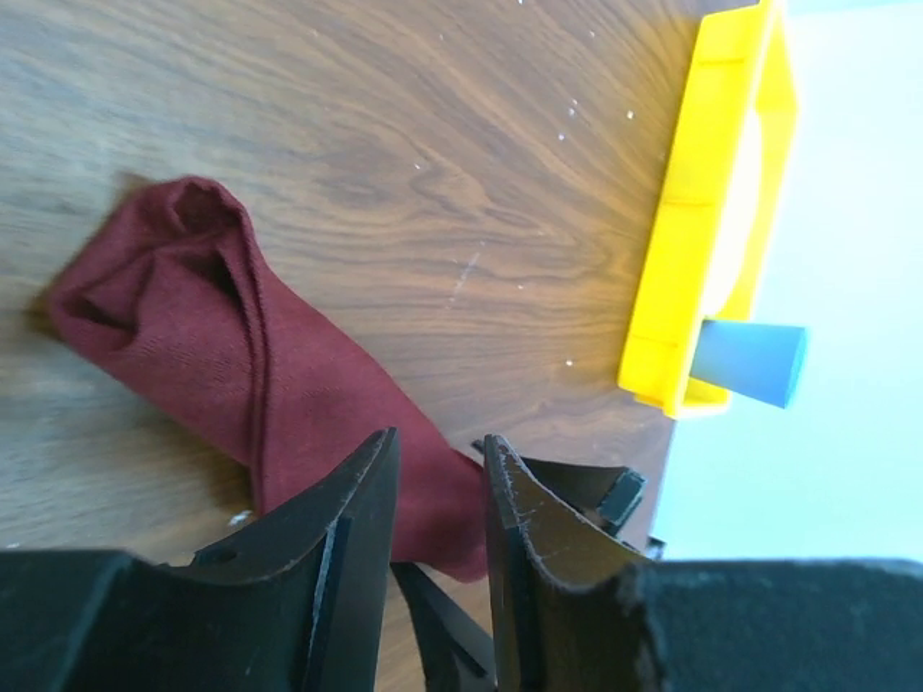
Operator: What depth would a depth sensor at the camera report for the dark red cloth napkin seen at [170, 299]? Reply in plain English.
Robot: That's 15 cm.
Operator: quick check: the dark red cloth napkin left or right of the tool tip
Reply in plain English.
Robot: Should be left.
